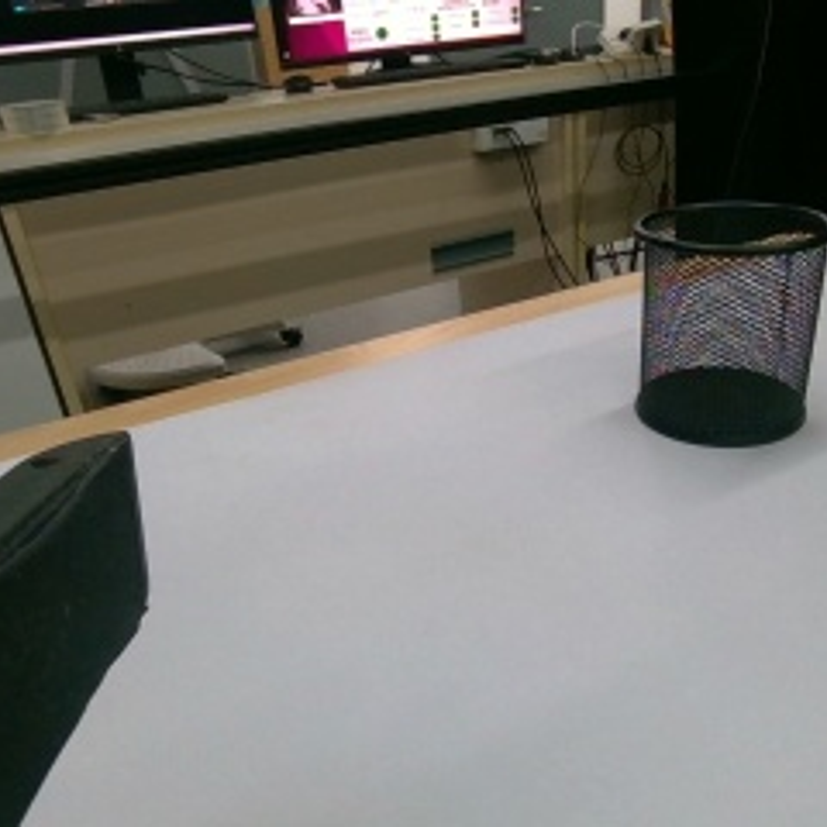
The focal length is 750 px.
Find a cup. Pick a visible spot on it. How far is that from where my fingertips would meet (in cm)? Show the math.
Where the fingertips would meet: at (478, 462), depth ≈ 11.4 cm
Cup: at (732, 318), depth ≈ 33.0 cm
Ahead = object depth - fingertip depth = 33.0 - 11.4 = 21.6 cm
Right of the fingertips ≈ 13.1 cm
Down from the fingertips ≈ -4.9 cm
Straight-line distance = sqrt(ahead^2 + right^2 + down^2) = sqrt(21.6^2 + 13.1^2 + (-4.9)^2) = 25.7 cm
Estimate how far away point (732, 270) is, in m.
0.319
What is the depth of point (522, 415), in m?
0.411
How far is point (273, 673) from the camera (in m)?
0.254
